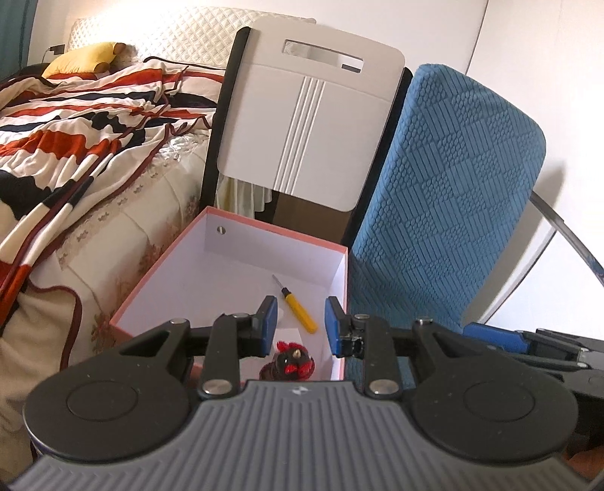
> Could you tell me how far apart the striped blanket at column 76, row 125 and point column 191, row 249 really are, in inches?
~20.1in
> depth check: the open pink box at column 159, row 272 beyond the yellow-handled screwdriver at column 298, row 308?
Nope
> Can you tell how far the striped blanket at column 76, row 125 is from the camera, in inches?
~21.3in
> For this image, determine the depth of point column 445, row 61. I need it in inches.
~46.9in
> Is point column 81, row 324 nearer to the camera than point column 177, row 241, or the other way round?
Point column 81, row 324
> Distance of point column 122, row 183 from the lens, in inches?
~19.1in
> Estimate how far from the lens point column 365, row 244 is. I need it in inches.
~23.5in
